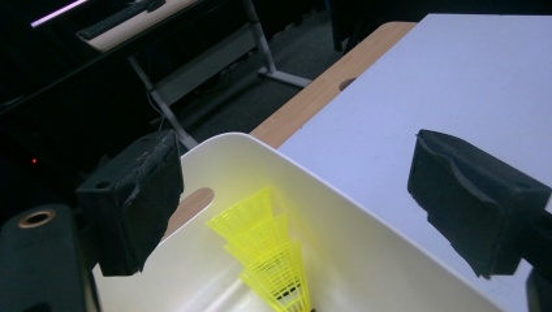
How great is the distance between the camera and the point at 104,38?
41.37 inches

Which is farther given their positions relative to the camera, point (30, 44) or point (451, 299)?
point (30, 44)

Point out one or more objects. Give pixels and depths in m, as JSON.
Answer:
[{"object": "bright yellow shuttlecock", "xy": [271, 258], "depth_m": 0.246}]

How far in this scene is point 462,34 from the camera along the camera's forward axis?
1.627 ft

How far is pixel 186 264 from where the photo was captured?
10.90 inches

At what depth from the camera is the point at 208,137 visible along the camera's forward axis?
167.0cm

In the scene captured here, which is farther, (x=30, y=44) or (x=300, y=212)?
(x=30, y=44)

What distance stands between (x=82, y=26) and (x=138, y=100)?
40.9 centimetres

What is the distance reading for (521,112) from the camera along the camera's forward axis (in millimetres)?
344

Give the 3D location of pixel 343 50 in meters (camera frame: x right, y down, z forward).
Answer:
(0.443, -0.684, 1.821)

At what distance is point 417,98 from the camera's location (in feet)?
1.37

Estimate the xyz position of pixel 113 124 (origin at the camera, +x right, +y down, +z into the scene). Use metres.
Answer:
(-0.863, -0.168, 1.505)

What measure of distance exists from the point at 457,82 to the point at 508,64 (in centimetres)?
7.4

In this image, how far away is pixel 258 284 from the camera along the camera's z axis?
0.24 meters

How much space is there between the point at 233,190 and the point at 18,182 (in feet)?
3.93

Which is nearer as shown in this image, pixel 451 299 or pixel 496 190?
pixel 496 190

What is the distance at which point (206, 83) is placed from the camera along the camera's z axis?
2073 mm

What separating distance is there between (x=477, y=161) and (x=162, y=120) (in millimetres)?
1774
